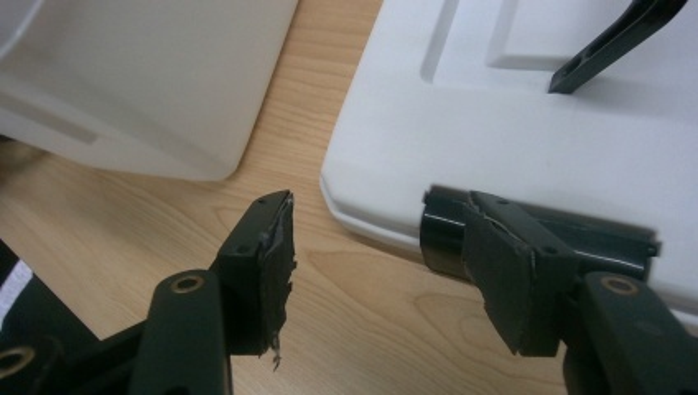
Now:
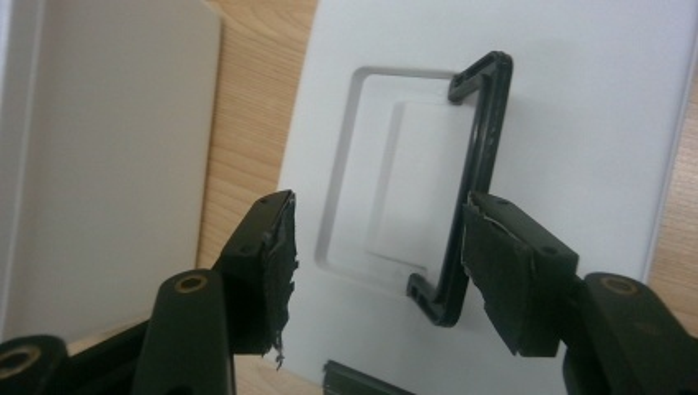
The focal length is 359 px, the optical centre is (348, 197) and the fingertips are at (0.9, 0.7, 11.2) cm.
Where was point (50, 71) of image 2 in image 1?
out of view
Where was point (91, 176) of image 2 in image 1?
out of view
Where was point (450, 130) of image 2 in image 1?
out of view
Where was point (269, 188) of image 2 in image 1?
[353, 56]
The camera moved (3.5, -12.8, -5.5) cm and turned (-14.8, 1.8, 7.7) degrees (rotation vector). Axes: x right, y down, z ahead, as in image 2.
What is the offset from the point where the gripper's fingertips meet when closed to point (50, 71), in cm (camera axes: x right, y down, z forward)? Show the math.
Same point in image 1: out of view, so can't triangulate
Estimated depth ≈ 14.9 cm
Right of the camera = (x - centre x) × depth / focal length = (50 - 348) × 14.9 / 359 = -12.4 cm
Down from the camera = (y - centre y) × depth / focal length = (71 - 197) × 14.9 / 359 = -5.2 cm
From the fingertips = (right, down, depth) - fingertips = (-12.4, -5.2, 14.9) - (0.9, 0.7, 11.2) = (-13.3, -5.9, 3.7) cm
If I closed now, would that point be between the fingertips? no
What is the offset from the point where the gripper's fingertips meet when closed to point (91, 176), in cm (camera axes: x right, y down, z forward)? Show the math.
Same point in image 1: out of view, so can't triangulate
Estimated depth ≈ 17.3 cm
Right of the camera = (x - centre x) × depth / focal length = (91 - 348) × 17.3 / 359 = -12.4 cm
Down from the camera = (y - centre y) × depth / focal length = (176 - 197) × 17.3 / 359 = -1.0 cm
From the fingertips = (right, down, depth) - fingertips = (-12.4, -1.0, 17.3) - (0.9, 0.7, 11.2) = (-13.3, -1.7, 6.1) cm
If I closed now, would that point be between the fingertips? no
